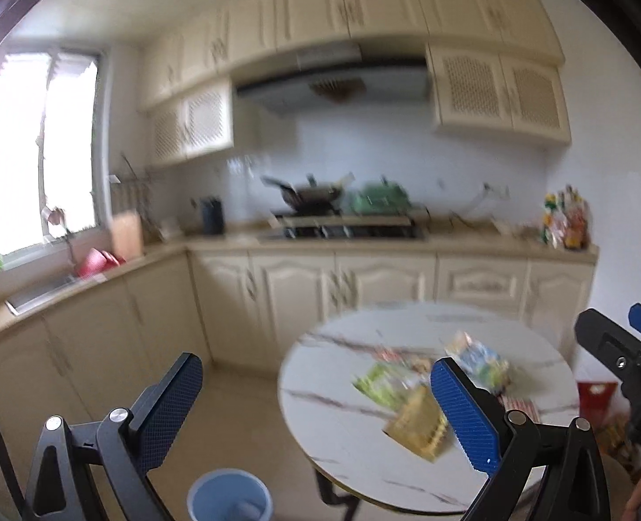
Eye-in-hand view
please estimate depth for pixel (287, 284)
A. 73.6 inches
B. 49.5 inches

B.

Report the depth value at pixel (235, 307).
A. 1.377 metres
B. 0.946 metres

A.

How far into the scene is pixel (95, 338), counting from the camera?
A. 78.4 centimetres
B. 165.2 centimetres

A.

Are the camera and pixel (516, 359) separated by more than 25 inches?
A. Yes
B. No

B.

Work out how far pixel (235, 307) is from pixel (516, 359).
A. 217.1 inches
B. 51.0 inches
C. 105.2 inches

B.

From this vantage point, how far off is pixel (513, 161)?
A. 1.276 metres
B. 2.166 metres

A.

